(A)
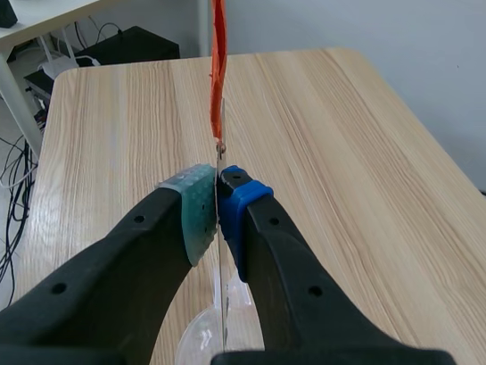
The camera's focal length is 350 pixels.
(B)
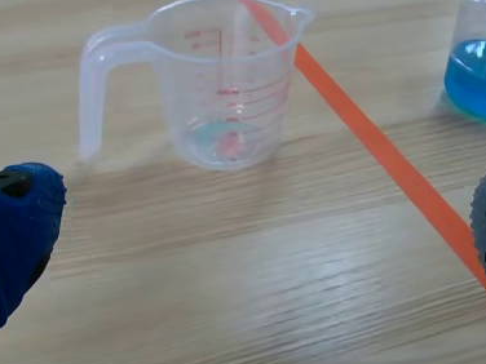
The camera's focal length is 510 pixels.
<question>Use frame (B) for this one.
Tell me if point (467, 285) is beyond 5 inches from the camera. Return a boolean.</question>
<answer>true</answer>
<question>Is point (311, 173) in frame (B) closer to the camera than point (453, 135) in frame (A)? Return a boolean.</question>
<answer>true</answer>
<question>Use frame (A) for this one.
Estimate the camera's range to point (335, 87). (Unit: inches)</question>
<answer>25.5</answer>
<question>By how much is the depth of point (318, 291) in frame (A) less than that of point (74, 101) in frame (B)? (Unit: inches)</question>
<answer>13.0</answer>
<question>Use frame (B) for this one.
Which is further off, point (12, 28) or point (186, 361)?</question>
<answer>point (12, 28)</answer>
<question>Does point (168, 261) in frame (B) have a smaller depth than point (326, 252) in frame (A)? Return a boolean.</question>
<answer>true</answer>
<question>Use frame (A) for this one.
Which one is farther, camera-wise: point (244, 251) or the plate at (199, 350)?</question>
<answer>plate at (199, 350)</answer>
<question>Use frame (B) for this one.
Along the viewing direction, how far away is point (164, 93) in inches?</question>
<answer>11.8</answer>
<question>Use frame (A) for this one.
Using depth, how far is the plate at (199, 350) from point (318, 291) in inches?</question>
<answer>10.3</answer>
